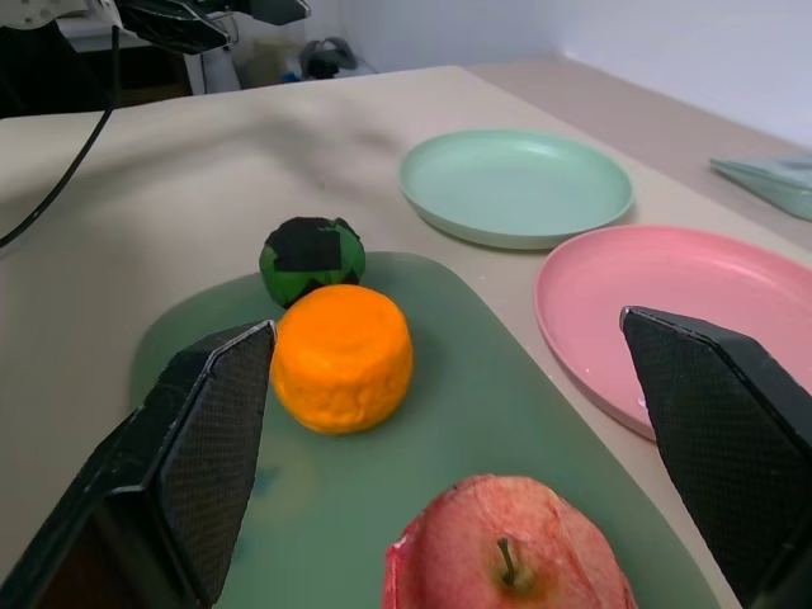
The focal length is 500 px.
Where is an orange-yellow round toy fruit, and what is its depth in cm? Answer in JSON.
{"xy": [343, 354], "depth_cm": 21.3}
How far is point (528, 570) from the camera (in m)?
0.136
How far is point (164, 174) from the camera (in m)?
0.469
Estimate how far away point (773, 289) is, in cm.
31.9
